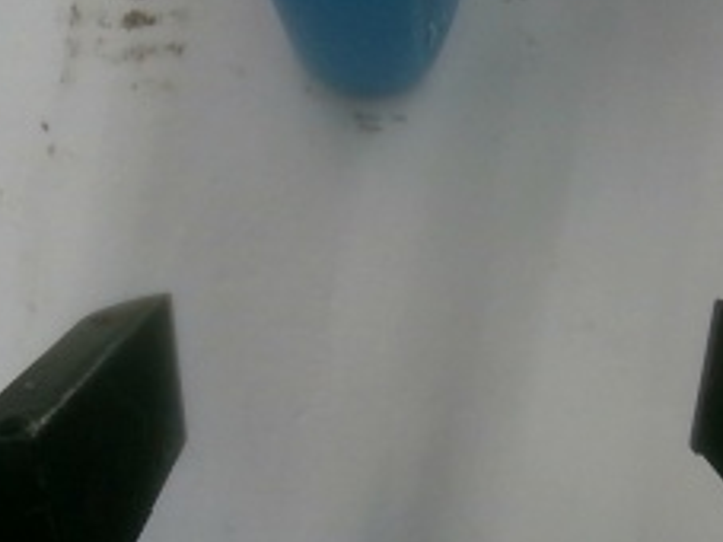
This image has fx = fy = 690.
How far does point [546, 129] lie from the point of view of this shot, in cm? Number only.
21.1
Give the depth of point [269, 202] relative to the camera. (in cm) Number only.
21.5
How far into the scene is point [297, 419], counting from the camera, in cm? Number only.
20.8
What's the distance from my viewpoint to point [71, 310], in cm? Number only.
21.7
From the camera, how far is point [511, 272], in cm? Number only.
20.8
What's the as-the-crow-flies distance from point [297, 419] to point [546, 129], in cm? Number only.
11.6
